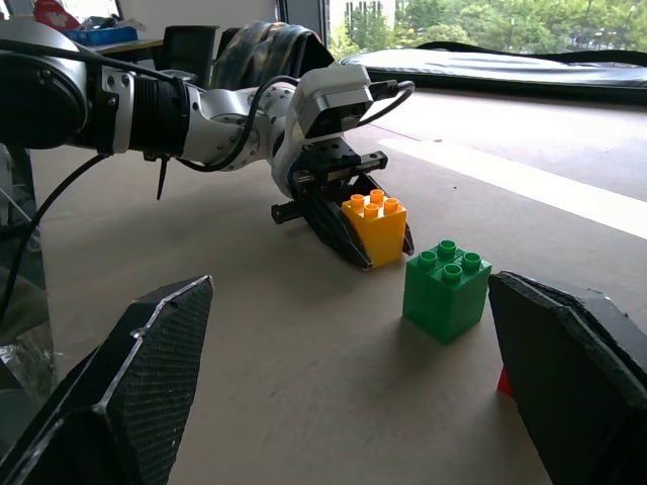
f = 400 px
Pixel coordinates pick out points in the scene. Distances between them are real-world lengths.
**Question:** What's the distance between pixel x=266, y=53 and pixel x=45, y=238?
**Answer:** 733 mm

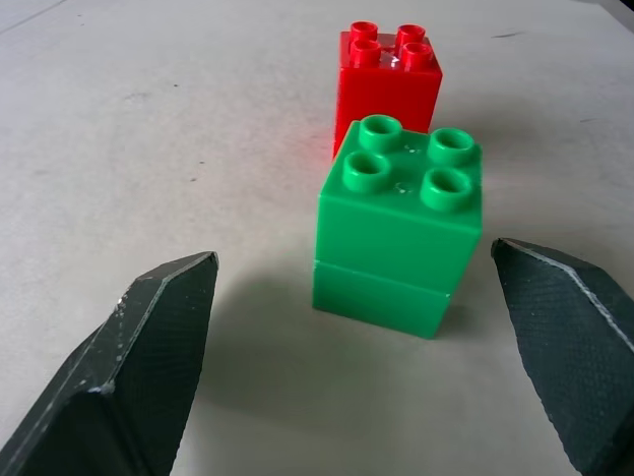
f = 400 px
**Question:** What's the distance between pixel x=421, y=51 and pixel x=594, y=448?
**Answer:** 114 mm

